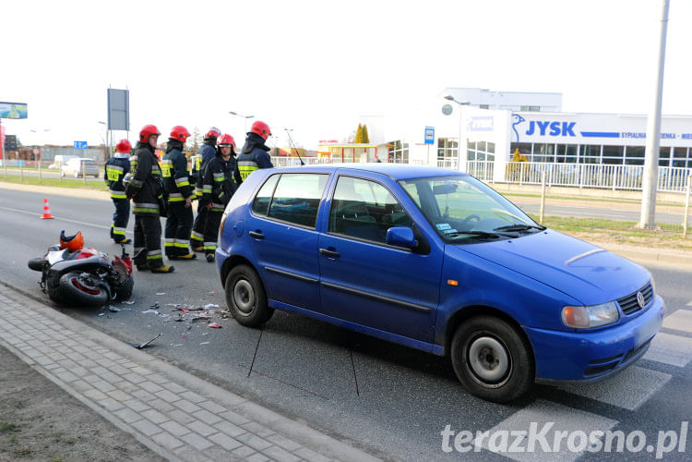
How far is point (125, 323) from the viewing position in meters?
6.16

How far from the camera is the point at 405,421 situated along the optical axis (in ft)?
12.7

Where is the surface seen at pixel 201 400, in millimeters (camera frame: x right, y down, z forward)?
(-1008, 1182, 3984)

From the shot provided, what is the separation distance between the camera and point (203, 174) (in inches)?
385

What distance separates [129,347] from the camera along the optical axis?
16.6ft

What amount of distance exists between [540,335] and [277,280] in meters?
2.59

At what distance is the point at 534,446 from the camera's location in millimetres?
3547

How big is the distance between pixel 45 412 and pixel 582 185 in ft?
89.7

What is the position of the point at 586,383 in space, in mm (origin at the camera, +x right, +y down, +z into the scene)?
(1622, 1031, 3854)

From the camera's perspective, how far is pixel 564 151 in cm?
3622

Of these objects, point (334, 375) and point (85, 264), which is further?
point (85, 264)

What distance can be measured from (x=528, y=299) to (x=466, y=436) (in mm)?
981

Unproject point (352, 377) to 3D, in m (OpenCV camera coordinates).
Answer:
(0.06, 1.19, 4.66)

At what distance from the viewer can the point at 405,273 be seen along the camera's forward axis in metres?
4.43

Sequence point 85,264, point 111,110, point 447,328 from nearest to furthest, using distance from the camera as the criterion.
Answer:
point 447,328 < point 85,264 < point 111,110

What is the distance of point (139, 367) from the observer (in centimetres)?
459

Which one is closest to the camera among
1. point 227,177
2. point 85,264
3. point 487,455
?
point 487,455

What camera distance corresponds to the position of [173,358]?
201 inches

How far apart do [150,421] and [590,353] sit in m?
2.85

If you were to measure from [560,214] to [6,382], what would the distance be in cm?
1762

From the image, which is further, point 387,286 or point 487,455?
point 387,286

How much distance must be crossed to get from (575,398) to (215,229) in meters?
6.94
